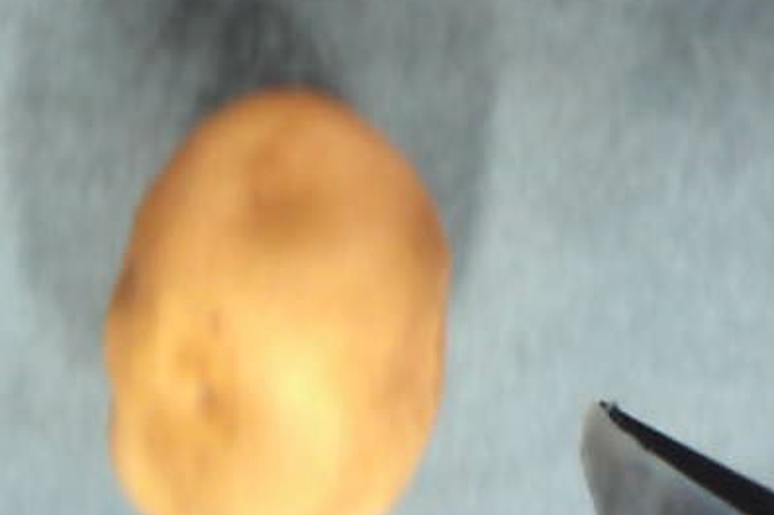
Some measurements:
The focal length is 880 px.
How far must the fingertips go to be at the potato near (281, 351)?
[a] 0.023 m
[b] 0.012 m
b
